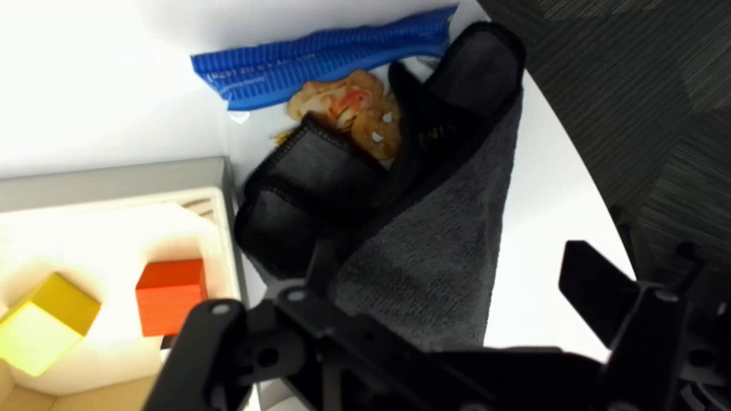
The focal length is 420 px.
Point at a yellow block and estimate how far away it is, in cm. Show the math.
Pixel: (47, 321)
Opposite edges: (22, 299), (67, 350)
Apparent size = sqrt((67 - 22)^2 + (350 - 299)^2) = 68 px
Actual size: about 3.1 cm
Distance from the camera = focal length * actual size / apparent size = 420 * 3.1 / 68 = 19.1 cm
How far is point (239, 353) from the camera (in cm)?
10.5
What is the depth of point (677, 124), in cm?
119.9
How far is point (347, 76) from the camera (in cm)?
21.2
